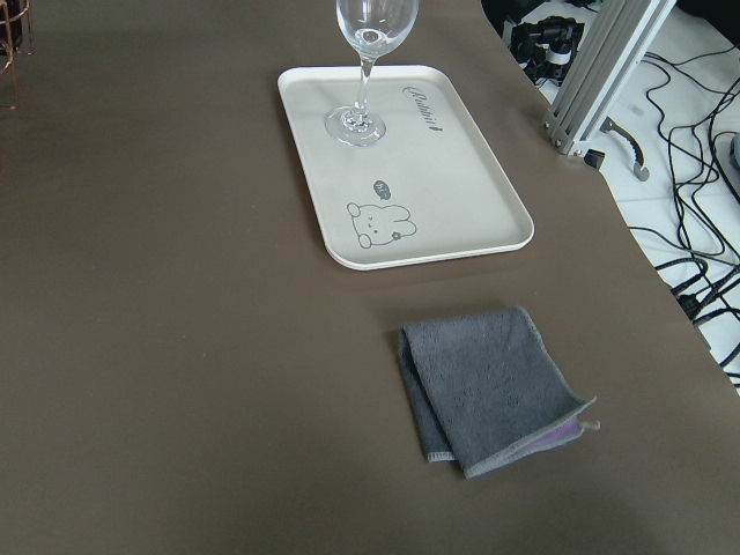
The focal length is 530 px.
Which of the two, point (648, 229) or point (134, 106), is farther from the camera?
point (648, 229)

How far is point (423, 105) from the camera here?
2.180ft

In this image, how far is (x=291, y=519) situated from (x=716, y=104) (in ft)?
3.52

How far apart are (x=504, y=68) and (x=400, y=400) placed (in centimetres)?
53.3

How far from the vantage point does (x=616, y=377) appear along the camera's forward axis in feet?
1.55

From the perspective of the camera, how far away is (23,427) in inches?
14.41

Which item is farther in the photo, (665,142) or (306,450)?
(665,142)

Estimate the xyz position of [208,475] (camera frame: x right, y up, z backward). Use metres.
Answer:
(-0.112, -0.138, -0.368)

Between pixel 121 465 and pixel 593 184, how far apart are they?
55.7 centimetres

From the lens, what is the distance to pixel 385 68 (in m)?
0.69

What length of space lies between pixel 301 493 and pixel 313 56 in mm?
542

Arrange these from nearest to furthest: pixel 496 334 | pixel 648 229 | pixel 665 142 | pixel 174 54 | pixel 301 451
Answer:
1. pixel 301 451
2. pixel 496 334
3. pixel 174 54
4. pixel 648 229
5. pixel 665 142

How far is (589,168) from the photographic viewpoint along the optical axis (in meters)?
0.64

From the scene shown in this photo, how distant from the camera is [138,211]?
1.617ft

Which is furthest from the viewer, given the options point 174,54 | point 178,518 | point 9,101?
point 174,54

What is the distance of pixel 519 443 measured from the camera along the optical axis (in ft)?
1.33

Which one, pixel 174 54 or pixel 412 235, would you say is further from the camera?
pixel 174 54

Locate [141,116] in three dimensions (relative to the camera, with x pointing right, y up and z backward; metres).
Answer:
(-0.245, 0.171, -0.571)

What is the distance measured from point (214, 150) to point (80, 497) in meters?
0.35

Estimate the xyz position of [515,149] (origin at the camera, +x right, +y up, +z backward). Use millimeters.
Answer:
(173, 152, -643)

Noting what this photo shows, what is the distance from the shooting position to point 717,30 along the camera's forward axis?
3.968ft

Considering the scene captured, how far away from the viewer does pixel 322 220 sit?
51.0cm

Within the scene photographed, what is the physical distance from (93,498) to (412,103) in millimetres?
532
